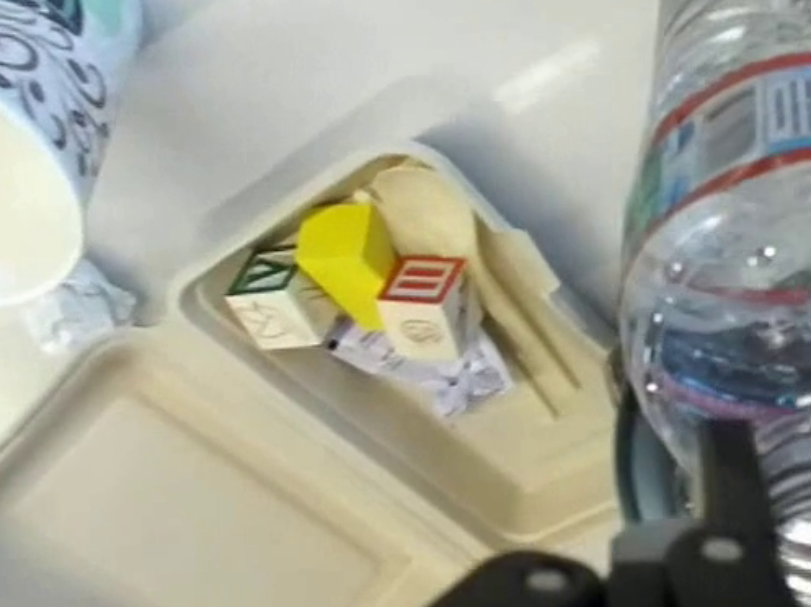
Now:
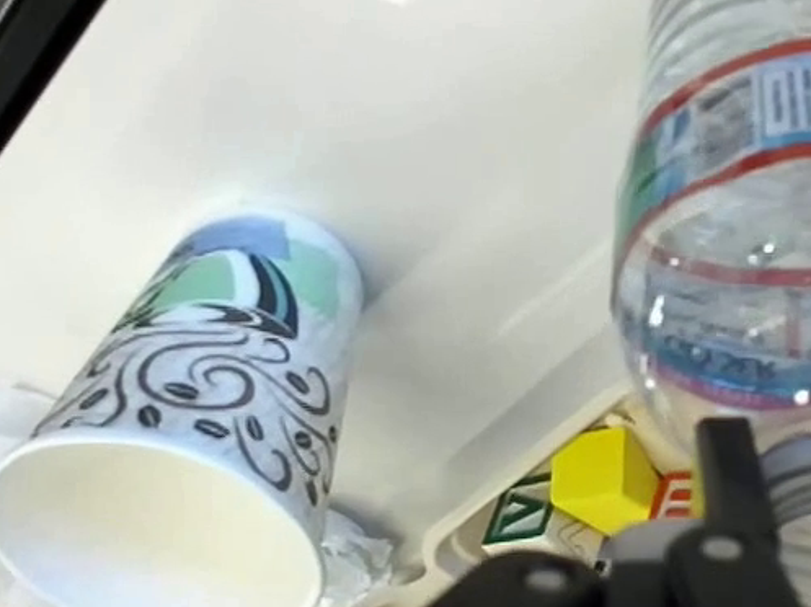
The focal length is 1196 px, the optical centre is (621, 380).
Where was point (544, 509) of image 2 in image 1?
[288, 271]
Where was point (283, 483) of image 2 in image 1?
[59, 143]
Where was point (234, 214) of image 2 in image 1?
out of view
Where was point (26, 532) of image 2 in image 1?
out of view
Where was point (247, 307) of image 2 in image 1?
out of view
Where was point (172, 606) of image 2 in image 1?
out of view
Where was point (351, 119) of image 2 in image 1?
out of view
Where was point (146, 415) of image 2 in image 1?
out of view
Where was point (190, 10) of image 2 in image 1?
out of view
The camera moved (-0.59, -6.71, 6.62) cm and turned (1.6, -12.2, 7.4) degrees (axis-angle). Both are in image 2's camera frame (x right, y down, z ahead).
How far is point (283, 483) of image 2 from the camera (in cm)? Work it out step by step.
Same point in image 1: (59, 143)
Lens distortion: small
Corrected for the turn = (59, 143) rotated by (-1.6, 12.2, -7.4) degrees = (326, 246)
Parallax in y = 246 - 483 = -237 px
Pixels from centre = 246 - 380 = -134 px
Depth = (focal length × move down - pixels from centre × move ahead) / parallax = (1196 × (-6.71) - (-134) × 6.62) / (-237) = (-8025.16 - (-887.08)) / (-237) = -7138.08 / (-237) = 30.1 cm
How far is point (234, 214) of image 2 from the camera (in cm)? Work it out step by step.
Same point in image 1: out of view, so can't triangulate
Depth by eye ≈ 37.9 cm
